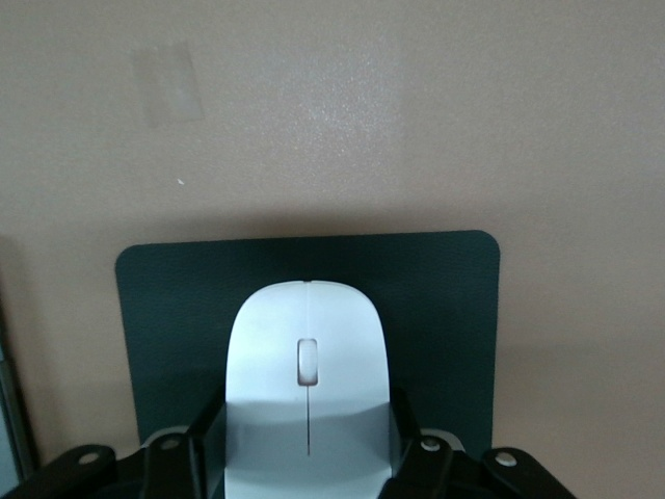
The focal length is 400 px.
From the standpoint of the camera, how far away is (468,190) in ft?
0.553

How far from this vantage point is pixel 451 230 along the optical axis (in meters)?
0.171

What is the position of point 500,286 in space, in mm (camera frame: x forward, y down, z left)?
(177, 14, -72)

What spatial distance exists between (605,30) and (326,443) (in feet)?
0.624

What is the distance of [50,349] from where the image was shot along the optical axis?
6.78 inches

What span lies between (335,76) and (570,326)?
151mm

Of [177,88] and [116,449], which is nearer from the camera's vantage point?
[177,88]

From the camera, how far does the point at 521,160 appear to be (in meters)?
0.167

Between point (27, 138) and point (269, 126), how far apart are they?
0.311 feet

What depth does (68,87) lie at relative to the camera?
0.154 m

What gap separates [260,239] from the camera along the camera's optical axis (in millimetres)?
166

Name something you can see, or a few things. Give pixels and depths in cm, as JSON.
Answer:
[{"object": "glossy smooth mouse", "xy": [309, 386], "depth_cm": 13.7}]

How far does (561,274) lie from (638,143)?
0.063m

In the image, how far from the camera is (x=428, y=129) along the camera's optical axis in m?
0.163

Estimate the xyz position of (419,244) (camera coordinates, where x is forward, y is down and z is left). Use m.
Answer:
(0.170, -0.004, -0.035)

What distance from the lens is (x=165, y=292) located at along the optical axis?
0.169m
